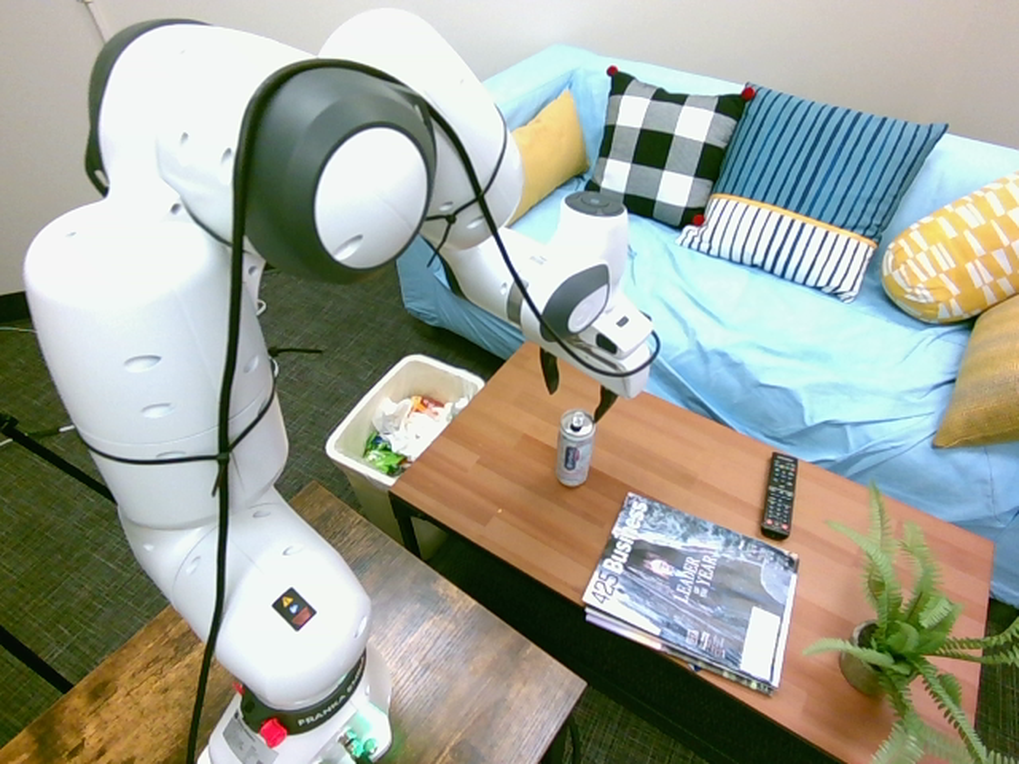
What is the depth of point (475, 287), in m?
0.713
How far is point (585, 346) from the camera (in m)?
0.837
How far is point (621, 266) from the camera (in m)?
0.734
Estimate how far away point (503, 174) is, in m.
0.463
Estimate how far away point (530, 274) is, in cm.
67.1
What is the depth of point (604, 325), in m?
0.773
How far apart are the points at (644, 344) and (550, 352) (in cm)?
15.8
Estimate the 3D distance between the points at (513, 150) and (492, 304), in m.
0.255
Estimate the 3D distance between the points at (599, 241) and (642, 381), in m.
0.215
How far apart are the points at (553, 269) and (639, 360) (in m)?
0.194
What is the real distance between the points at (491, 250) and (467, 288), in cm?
5.4
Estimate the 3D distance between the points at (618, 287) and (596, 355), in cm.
10.6
